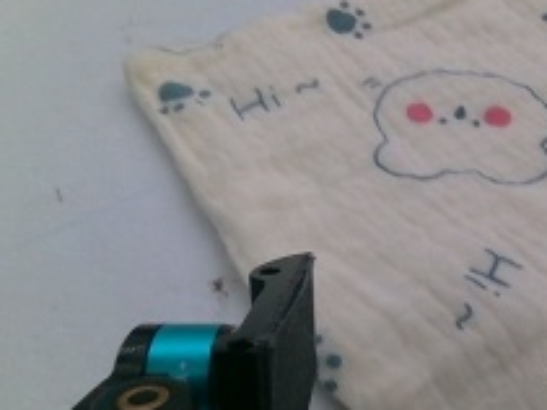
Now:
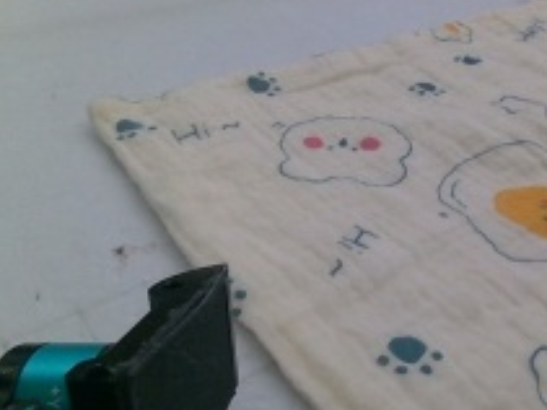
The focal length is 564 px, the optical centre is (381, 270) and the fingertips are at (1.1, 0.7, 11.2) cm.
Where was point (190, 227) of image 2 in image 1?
[257, 250]
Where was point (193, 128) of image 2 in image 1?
[257, 94]
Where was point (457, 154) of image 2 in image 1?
out of view
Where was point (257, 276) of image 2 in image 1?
[354, 329]
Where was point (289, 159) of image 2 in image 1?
[387, 141]
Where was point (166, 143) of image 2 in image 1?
[224, 118]
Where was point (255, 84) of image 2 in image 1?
[337, 20]
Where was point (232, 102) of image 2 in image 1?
[307, 50]
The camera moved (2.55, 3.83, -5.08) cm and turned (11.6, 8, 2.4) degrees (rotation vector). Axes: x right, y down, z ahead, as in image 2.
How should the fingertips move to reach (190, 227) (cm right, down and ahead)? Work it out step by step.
Match in image 1: (257, 250)
Lens distortion: small
Without the rotation = (257, 250) rotated by (-11.6, -8, -2.4) degrees = (170, 374)
Disparity in y = 374 - 227 = 147 px
Pixels from centre = 374 - 270 = 104 px
Depth = (focal length · move down - pixels from centre · move ahead) / disparity = (564 · 3.83 - 104 · (-5.08)) / 147 = (2160.12 - (-528.32)) / 147 = 2688.44 / 147 = 18.3 cm
Right of the camera = (x - centre x) · depth / focal length = (190 - 381) · 18.3 / 564 = -6.2 cm
Down from the camera = (y - centre y) · depth / focal length = (227 - 270) · 18.3 / 564 = -1.4 cm
Offset = (right, down, depth) - fingertips = (-6.2, -1.4, 18.3) - (1.1, 0.7, 11.2) = (-7.3, -2.1, 7.1) cm
Is that point where the fingertips would close? no
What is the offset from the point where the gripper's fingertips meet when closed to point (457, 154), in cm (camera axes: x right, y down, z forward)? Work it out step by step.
Match in image 1: out of view, so can't triangulate
Estimated depth ≈ 24.4 cm
Right of the camera = (x - centre x) · depth / focal length = (457 - 381) · 24.4 / 564 = 3.3 cm
Down from the camera = (y - centre y) · depth / focal length = (154 - 270) · 24.4 / 564 = -5.0 cm
Offset = (right, down, depth) - fingertips = (3.3, -5.0, 24.4) - (1.1, 0.7, 11.2) = (2.2, -5.7, 13.2) cm
Is that point where the fingertips would close? no
